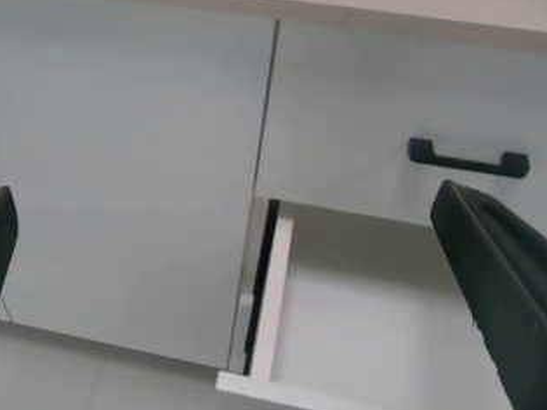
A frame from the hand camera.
The image puts the spot at 167,73 at a depth of 0.516 meters.
In this image, the depth of the spot at 447,101 is roughly 0.510 meters.
The estimated depth of the spot at 421,42 from the camera is 0.469 meters.
The camera sees the spot at 398,273 at a depth of 0.807 meters.
Of the spot at 58,59 and the spot at 306,353, the shallower in depth is the spot at 58,59.
